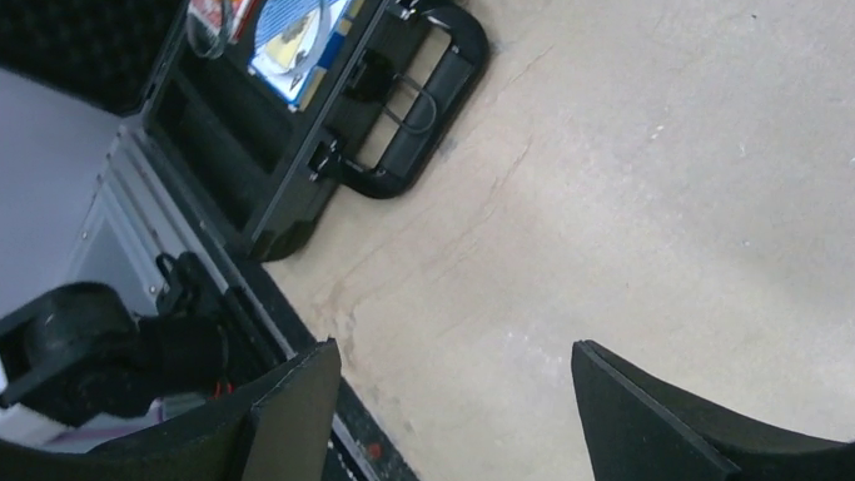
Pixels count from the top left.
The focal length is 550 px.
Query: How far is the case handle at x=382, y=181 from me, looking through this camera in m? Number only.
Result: 0.36
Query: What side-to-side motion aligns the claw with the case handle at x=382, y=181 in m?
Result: left by 0.05
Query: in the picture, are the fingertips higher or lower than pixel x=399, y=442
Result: higher
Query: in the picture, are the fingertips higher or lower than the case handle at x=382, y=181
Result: lower
